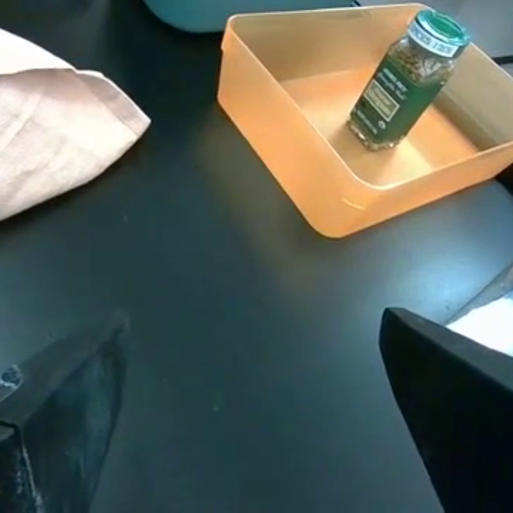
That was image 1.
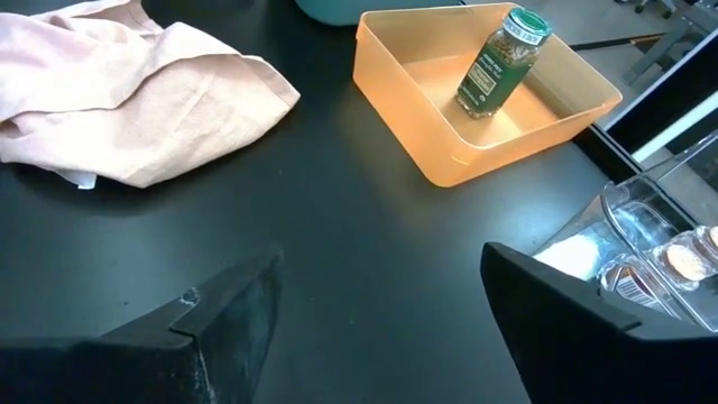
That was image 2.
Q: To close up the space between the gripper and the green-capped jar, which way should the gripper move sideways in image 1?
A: Right.
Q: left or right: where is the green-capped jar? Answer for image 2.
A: Right.
